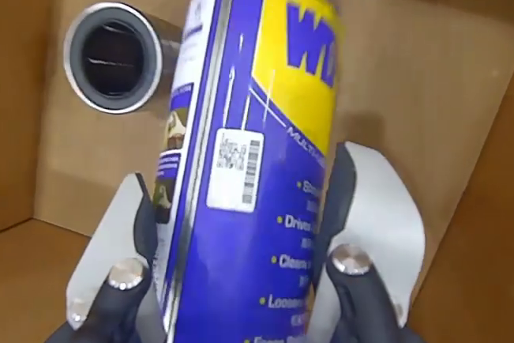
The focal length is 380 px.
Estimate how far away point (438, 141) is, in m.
0.21
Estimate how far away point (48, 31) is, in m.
0.25
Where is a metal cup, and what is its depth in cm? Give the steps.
Location: (114, 54)
Edges: (100, 112), (125, 5)
Apparent size = √((125 − 100)² + (112 − 5)²) = 110 px
Actual size ≈ 5.1 cm
Distance = focal length × actual size / apparent size = 380 × 5.1 / 110 = 17.6 cm
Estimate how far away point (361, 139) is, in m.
0.22
